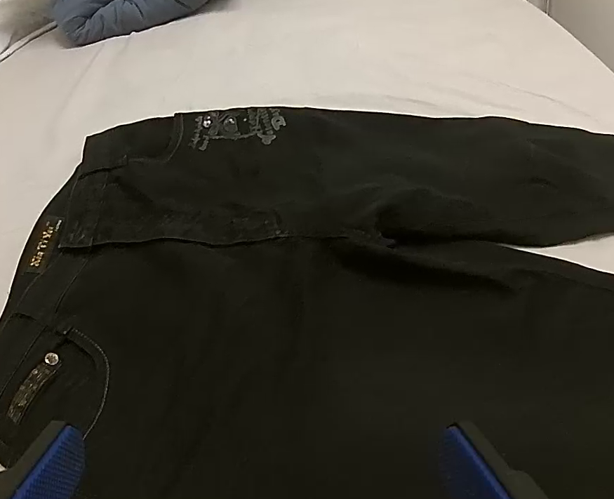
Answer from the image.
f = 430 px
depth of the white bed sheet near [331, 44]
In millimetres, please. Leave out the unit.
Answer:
671
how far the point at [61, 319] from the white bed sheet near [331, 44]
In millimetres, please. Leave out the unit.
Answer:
600
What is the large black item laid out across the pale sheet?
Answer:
A pair of pants
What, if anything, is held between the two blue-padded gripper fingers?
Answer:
The gripper does not appear to be holding anything.
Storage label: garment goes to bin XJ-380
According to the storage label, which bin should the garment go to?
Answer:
Bin XJ-380
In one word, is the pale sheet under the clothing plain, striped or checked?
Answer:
Plain
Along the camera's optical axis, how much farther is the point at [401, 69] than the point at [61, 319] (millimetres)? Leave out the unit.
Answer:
308
